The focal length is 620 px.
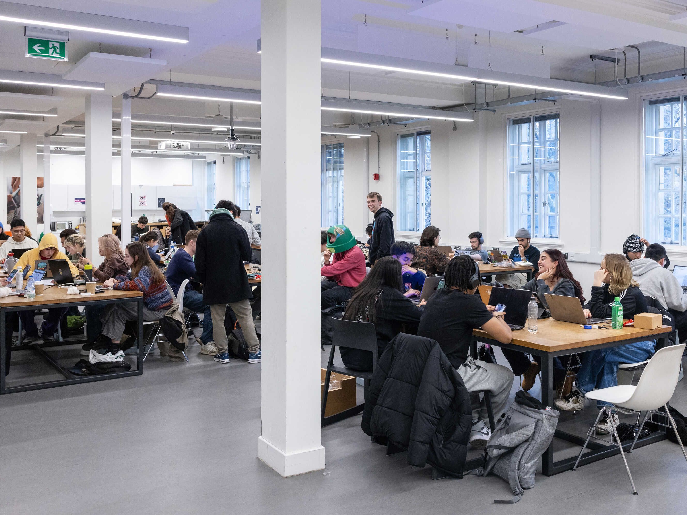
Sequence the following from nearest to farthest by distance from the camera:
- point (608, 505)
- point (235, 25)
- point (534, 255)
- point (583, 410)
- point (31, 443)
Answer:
1. point (608, 505)
2. point (31, 443)
3. point (583, 410)
4. point (235, 25)
5. point (534, 255)

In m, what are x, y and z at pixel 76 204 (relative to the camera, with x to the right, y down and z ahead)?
(-7.79, -1.55, 17.87)

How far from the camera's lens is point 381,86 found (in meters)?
10.4

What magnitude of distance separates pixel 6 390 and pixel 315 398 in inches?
117

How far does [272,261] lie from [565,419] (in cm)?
242

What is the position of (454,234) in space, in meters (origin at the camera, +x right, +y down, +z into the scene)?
(2.10, -0.44, 11.79)

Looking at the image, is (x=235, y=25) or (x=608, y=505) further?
(x=235, y=25)

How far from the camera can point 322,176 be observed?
16.1 meters

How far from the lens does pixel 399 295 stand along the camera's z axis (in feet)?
13.2

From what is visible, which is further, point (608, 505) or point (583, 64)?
point (583, 64)

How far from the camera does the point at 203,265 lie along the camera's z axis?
5.90 meters

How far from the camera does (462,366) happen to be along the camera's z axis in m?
3.70

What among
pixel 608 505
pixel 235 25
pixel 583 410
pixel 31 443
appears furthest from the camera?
pixel 235 25

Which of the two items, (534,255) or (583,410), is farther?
(534,255)

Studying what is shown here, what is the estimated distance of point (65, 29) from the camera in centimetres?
595

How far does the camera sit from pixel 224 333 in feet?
20.1

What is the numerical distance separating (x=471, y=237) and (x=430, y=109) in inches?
109

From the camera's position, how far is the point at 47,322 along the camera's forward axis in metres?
6.75

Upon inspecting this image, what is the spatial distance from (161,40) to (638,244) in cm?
494

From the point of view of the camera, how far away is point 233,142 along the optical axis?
1111 cm

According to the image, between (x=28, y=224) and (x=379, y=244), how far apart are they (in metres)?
9.23

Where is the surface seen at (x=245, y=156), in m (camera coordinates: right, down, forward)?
(-2.87, -2.97, 18.06)

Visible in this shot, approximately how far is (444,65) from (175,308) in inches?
158
